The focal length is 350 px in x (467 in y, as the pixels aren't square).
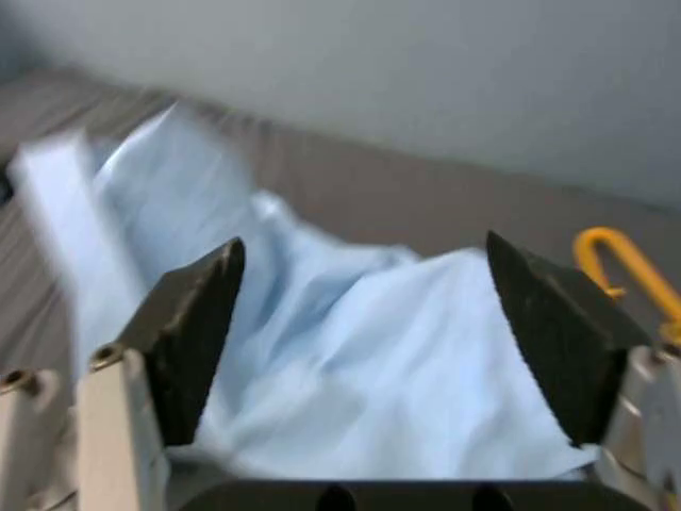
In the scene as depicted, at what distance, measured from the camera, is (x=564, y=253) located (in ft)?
1.397
